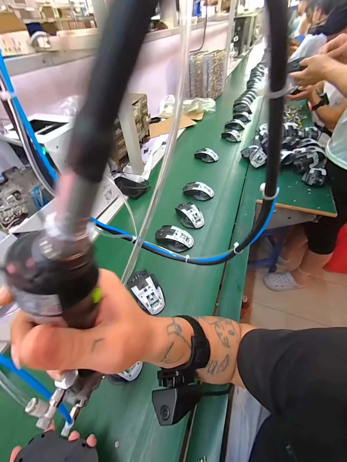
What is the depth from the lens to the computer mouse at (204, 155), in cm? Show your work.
Edge pixels: (194, 153), (218, 159)
Real span across the line of sight ≈ 11.8 cm
Span in pixels = √((218 - 194)² + (159 - 153)²) = 25 px
Focal length ≈ 190 px
Depth = focal length · real span / span in pixels = 190 · 11.8 / 25 = 89.7 cm
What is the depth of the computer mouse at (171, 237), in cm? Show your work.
Edge pixels: (156, 231), (192, 246)
Real span across the line of sight ≈ 11.9 cm
Span in pixels = √((192 - 156)² + (246 - 231)²) = 39 px
Depth = focal length · real span / span in pixels = 190 · 11.9 / 39 = 58.0 cm
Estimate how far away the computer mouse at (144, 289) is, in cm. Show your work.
Edge pixels: (134, 272), (160, 312)
Real span across the line of sight ≈ 11.8 cm
Span in pixels = √((160 - 134)² + (312 - 272)²) = 48 px
Depth = focal length · real span / span in pixels = 190 · 11.8 / 48 = 46.7 cm
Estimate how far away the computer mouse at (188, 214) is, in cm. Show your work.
Edge pixels: (177, 215), (203, 215)
Real span across the line of sight ≈ 8.7 cm
Span in pixels = 203 - 177 = 26 px
Depth = focal length · real span / span in pixels = 190 · 8.7 / 26 = 63.6 cm
